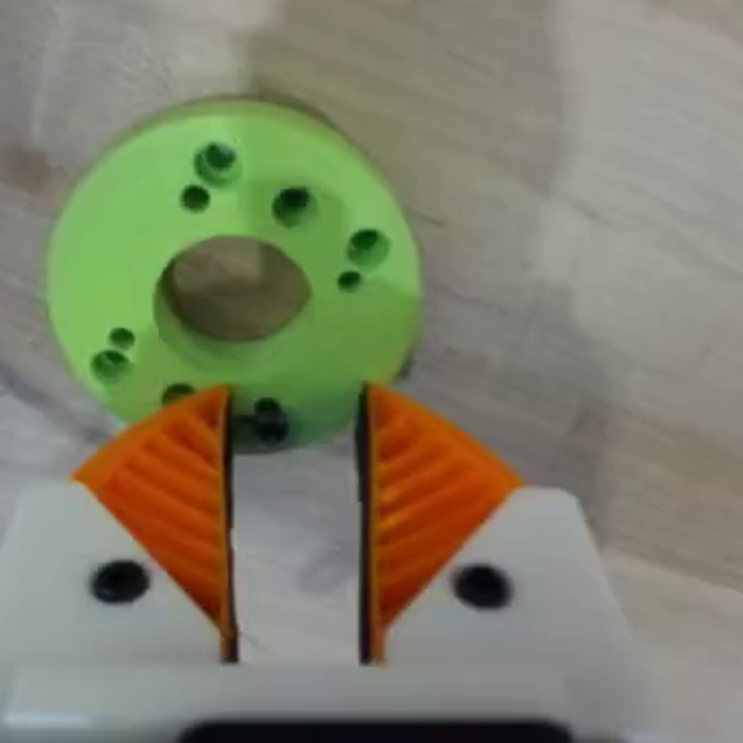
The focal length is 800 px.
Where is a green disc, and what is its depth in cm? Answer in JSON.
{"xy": [235, 168], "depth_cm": 17.4}
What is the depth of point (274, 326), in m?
0.208
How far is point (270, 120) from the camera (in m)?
0.168
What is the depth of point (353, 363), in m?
0.195
